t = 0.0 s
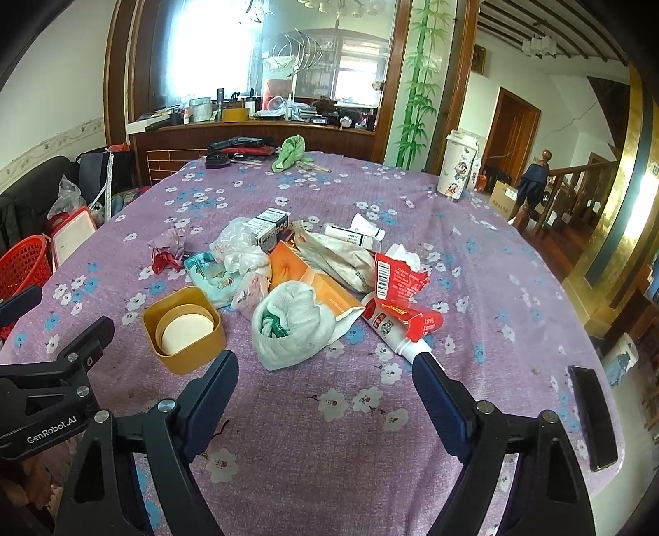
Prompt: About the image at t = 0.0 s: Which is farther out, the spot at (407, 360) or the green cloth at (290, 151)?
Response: the green cloth at (290, 151)

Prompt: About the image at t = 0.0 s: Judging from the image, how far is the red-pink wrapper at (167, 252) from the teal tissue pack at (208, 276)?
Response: around 7.1 cm

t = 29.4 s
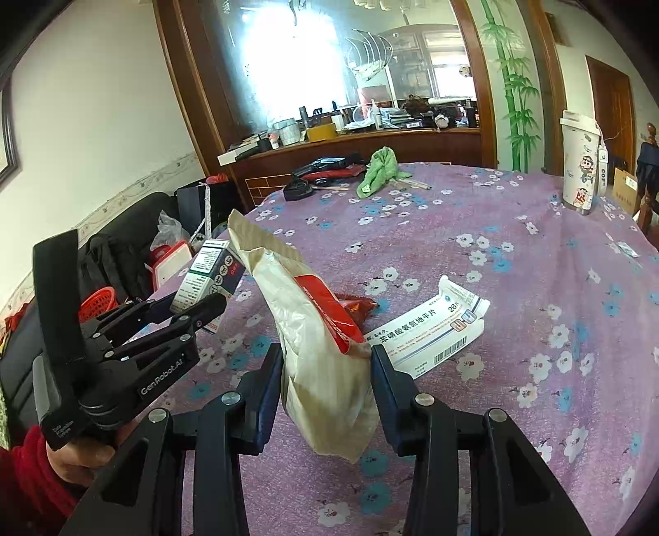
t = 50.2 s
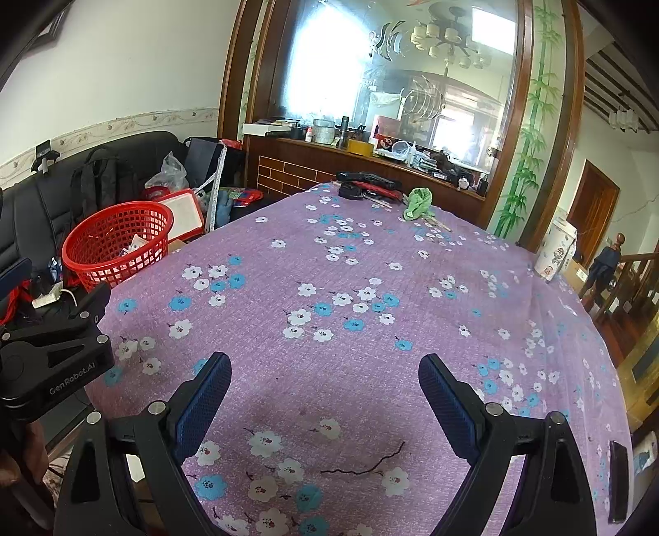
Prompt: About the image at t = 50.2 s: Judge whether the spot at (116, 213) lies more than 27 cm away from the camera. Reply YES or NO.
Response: YES

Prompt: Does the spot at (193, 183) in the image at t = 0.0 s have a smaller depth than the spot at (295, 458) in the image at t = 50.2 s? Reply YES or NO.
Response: NO

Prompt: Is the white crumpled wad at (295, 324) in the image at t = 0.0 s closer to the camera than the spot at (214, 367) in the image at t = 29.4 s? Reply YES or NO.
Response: YES

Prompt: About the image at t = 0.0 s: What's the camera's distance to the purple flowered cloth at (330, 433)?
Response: around 16.0 cm

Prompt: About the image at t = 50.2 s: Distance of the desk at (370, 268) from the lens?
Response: around 38.2 cm

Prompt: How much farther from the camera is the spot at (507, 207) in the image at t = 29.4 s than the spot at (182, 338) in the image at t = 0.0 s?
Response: 13.2 cm

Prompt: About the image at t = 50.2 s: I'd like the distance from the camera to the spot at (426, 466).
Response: around 15.6 cm

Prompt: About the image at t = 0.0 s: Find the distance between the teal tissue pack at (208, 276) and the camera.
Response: around 23.2 cm

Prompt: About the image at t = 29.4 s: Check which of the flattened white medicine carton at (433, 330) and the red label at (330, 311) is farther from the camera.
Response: the flattened white medicine carton

